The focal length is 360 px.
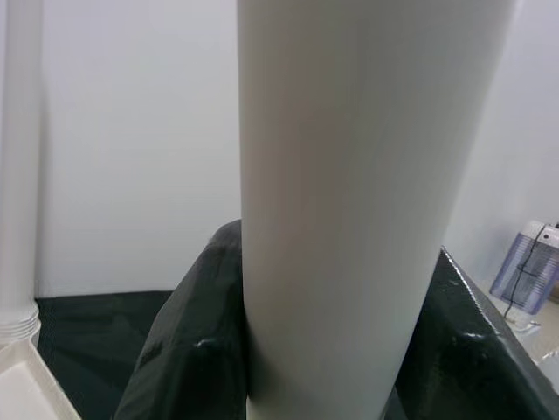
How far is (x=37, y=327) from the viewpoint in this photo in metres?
0.522

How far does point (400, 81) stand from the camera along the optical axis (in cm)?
5.5

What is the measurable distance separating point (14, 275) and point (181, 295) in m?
0.553

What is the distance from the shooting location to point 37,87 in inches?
17.20

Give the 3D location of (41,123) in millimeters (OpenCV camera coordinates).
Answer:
(-308, -106, 453)

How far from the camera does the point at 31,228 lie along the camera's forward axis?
1.569ft

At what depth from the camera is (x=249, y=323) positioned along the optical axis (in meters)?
0.062

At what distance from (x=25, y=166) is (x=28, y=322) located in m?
0.231

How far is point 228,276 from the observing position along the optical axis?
0.062 m

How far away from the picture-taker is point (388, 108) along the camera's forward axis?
0.187ft

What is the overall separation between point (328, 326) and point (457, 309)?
0.022m

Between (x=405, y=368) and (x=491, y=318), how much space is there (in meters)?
0.017

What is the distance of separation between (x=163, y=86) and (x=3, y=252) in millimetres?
313

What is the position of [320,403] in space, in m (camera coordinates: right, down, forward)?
(0.007, 0.035, 0.062)

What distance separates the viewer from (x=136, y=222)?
57.0cm

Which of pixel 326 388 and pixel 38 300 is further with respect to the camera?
pixel 38 300

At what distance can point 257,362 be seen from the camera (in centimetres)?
6.4

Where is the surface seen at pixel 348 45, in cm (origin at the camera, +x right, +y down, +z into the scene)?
(1.0, -2.4, 5.4)

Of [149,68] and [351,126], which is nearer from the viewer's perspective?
[351,126]

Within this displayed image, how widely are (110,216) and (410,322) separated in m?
0.558
